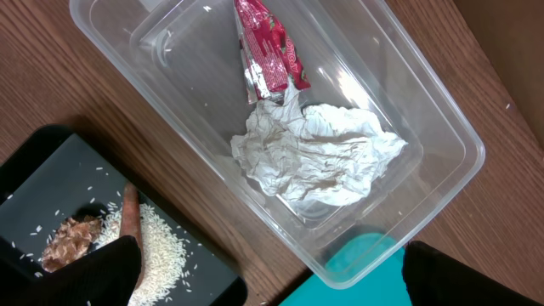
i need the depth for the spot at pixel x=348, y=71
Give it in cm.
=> Roughly 31.9 cm
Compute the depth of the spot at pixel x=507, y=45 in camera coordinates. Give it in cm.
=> Roughly 31.7 cm
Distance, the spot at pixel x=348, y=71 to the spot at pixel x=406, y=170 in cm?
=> Roughly 14.1 cm
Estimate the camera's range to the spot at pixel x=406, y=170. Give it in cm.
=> Roughly 34.1 cm
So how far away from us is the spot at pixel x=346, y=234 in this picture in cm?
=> Roughly 34.0 cm
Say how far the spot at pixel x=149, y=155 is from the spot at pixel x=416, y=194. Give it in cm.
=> Roughly 32.6 cm
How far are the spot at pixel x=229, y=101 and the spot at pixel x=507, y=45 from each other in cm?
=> Roughly 32.7 cm
